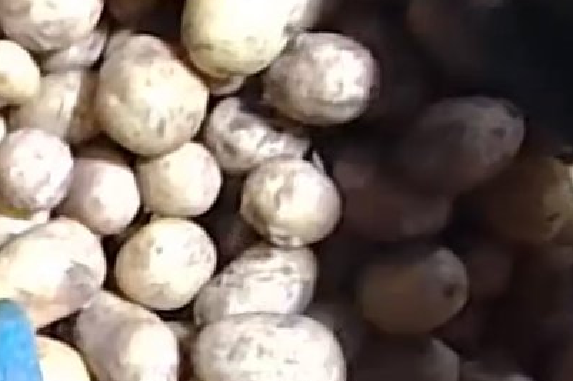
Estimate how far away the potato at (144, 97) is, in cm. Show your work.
Opposite edges: (148, 35), (148, 158)
Physical size ~ 5.2 cm
Size in the image = 158 - 35 = 123 px
Focal length ~ 1020 px
Distance from the camera = focal length * physical size / size in the image = 1020 * 5.2 / 123 = 43.1 cm
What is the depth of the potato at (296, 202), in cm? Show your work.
Opposite edges: (239, 202), (341, 202)
Physical size ~ 4.3 cm
Size in the image = 341 - 239 = 102 px
Distance from the camera = focal length * physical size / size in the image = 1020 * 4.3 / 102 = 43.0 cm
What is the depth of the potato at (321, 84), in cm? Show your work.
Opposite edges: (262, 79), (379, 79)
Physical size ~ 4.9 cm
Size in the image = 379 - 262 = 117 px
Distance from the camera = focal length * physical size / size in the image = 1020 * 4.9 / 117 = 42.7 cm
